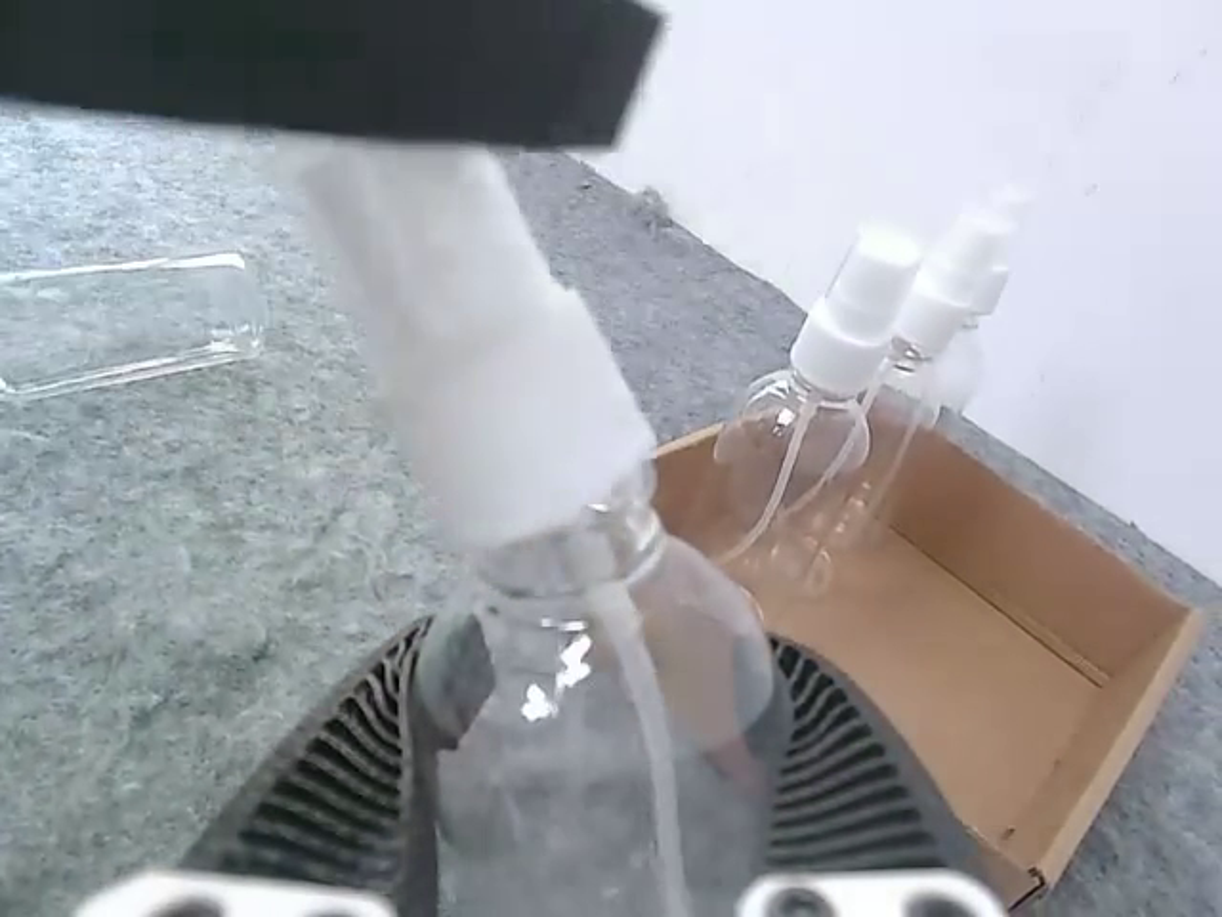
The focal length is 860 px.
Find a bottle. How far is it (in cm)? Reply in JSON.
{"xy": [795, 440], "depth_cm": 25.6}
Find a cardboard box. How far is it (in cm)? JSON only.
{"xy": [1020, 654], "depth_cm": 35.7}
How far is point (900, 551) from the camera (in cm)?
38.9
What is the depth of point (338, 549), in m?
0.29
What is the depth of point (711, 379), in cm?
47.4
